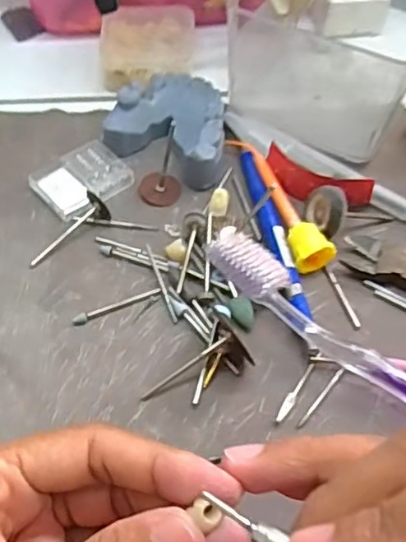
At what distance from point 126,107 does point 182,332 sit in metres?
0.13

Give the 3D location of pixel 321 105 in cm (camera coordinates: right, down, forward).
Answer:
(6.5, -9.0, 36.1)

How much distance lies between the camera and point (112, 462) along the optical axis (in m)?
0.17

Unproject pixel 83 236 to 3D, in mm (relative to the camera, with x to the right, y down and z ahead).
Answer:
(-59, -17, 297)

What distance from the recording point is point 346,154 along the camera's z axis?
1.117 feet

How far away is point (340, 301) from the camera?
0.28 meters

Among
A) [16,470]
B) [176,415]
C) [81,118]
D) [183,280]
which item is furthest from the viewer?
[81,118]

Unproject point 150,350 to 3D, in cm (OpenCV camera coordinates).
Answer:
(-2.3, 3.5, 26.3)

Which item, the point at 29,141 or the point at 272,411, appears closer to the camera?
the point at 272,411

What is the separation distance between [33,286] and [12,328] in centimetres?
2.5

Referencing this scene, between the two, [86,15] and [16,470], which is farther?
[86,15]

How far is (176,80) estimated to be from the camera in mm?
343

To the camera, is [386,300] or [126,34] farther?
[126,34]

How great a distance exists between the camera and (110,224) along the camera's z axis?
0.994 ft

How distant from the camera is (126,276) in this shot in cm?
28.5

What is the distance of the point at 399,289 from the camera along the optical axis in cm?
28.4

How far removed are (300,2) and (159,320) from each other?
0.17 metres

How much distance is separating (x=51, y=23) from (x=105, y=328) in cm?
23.6

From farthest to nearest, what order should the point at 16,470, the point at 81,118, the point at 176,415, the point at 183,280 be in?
the point at 81,118, the point at 183,280, the point at 176,415, the point at 16,470

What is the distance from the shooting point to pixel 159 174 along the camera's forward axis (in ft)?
1.04

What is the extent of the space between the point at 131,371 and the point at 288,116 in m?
0.18

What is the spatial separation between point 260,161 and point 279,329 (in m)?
0.10

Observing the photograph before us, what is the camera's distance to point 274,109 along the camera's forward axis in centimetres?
35.6
